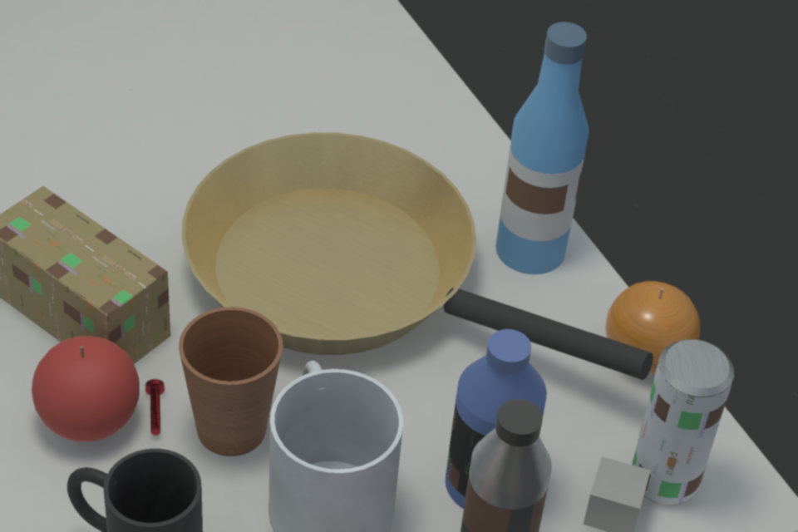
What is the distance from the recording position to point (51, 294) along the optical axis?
132.8 cm

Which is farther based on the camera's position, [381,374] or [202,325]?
[381,374]

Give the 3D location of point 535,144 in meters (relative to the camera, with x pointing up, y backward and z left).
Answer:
(0.095, -1.352, -0.107)

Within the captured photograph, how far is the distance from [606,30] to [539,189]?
1.348m

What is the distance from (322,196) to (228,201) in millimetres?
85

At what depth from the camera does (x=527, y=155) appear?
4.469 feet

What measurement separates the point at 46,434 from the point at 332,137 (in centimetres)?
36.8

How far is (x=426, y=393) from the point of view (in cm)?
135.2

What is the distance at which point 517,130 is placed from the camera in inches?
53.66

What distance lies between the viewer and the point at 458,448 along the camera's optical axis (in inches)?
48.80

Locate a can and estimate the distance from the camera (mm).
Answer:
(682, 419), 1216 mm

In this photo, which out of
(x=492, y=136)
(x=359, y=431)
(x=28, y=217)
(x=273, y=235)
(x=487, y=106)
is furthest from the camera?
(x=487, y=106)

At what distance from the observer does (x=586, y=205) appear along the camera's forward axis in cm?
239.7

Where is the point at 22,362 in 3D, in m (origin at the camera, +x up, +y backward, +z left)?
(-0.075, -1.348, 0.293)

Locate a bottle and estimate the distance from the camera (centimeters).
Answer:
[509, 474], 114.4 centimeters

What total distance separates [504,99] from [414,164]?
1090 millimetres

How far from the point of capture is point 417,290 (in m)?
1.423

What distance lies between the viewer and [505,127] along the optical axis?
98.48 inches
